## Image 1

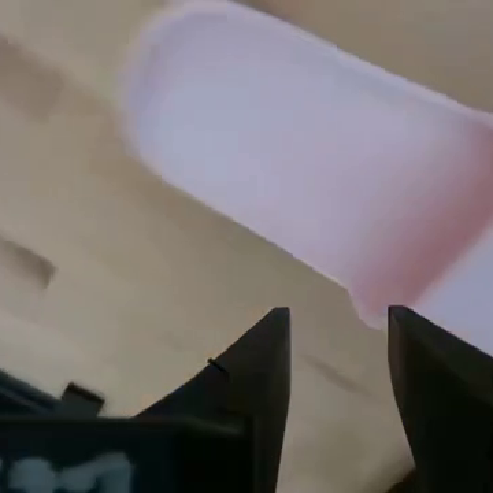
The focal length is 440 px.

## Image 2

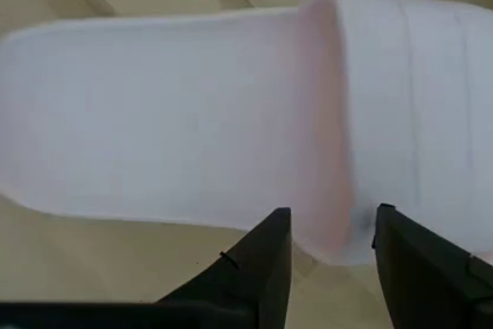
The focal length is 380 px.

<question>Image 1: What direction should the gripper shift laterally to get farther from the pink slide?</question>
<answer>Left</answer>
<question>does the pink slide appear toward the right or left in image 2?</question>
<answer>Right</answer>
